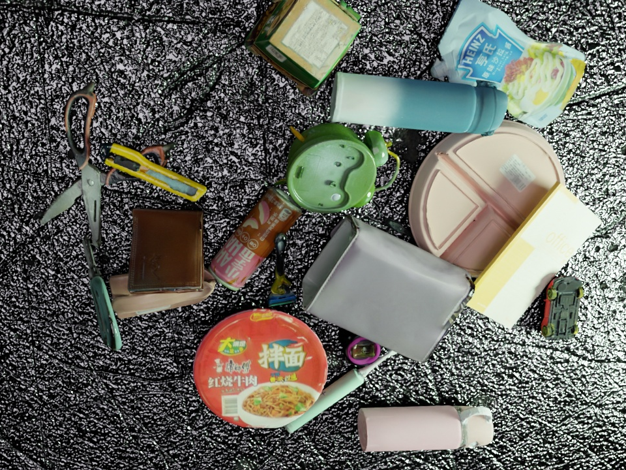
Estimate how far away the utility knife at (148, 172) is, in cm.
79.9
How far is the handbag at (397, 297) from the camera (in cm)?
83.3
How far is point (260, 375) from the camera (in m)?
0.851
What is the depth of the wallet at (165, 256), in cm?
81.1
